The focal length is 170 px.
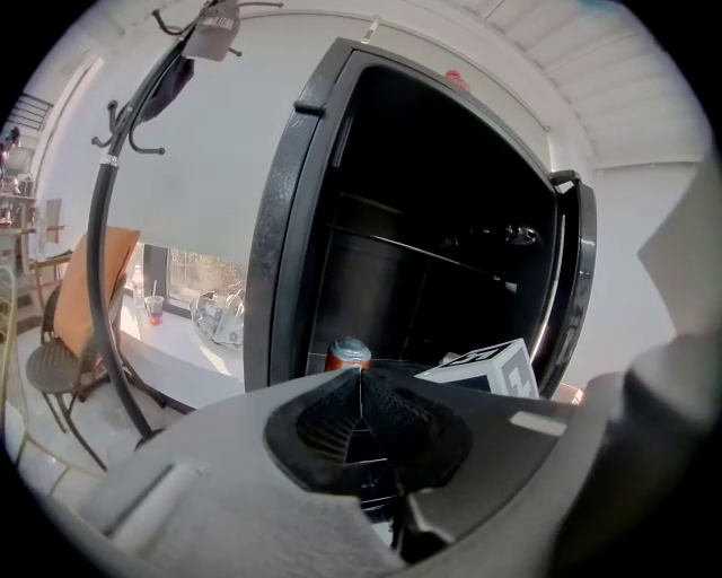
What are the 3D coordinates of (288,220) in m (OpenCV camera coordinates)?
(-0.043, -0.039, 0.092)

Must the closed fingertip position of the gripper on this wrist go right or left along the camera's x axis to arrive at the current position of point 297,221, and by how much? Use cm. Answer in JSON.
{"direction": "left", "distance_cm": 4.6}

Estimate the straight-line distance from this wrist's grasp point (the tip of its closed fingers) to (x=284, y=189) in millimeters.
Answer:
125

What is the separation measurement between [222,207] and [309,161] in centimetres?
73.3

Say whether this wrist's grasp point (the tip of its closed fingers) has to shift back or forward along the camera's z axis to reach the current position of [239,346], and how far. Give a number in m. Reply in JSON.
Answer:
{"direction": "forward", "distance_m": 0.436}

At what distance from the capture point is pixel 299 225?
94 mm

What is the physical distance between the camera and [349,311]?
0.44 m

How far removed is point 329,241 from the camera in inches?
15.57

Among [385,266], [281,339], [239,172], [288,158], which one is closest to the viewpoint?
[288,158]

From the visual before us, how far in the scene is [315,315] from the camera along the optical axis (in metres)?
0.42

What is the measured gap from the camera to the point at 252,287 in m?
0.10

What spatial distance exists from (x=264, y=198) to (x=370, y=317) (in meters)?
0.41

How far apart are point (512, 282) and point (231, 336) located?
0.84 meters

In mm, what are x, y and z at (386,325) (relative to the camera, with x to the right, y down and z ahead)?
(73, 111, 477)

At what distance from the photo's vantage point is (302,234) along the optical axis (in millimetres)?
96

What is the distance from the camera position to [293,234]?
9.5 cm

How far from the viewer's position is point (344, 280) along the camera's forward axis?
426 mm

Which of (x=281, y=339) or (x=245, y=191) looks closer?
(x=281, y=339)

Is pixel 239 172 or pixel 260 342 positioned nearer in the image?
pixel 260 342

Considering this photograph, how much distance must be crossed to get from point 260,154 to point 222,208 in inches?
10.47

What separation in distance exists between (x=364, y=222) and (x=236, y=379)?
26.51 inches

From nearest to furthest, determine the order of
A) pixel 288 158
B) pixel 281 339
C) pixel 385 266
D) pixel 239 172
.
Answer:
pixel 288 158
pixel 281 339
pixel 385 266
pixel 239 172

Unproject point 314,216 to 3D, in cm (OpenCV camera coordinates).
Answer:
(-2.9, -4.4, 9.9)

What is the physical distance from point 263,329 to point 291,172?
0.330 ft

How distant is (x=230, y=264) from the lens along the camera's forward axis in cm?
59.2

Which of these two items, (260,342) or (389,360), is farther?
(389,360)

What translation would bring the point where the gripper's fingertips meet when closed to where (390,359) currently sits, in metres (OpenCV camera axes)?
(0.085, 0.173, 0.393)
